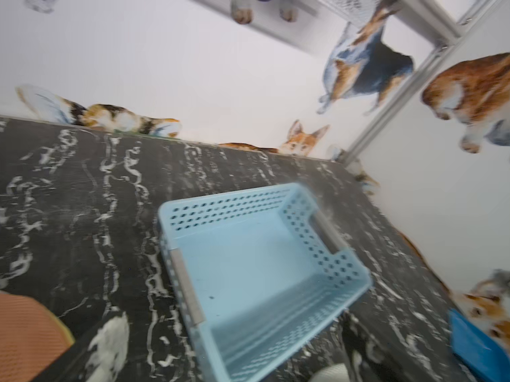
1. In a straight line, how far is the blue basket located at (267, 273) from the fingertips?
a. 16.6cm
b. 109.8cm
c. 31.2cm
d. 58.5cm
c
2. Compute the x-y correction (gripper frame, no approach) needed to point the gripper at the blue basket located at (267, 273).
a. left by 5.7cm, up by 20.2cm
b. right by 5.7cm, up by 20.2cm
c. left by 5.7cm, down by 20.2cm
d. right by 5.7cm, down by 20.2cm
d
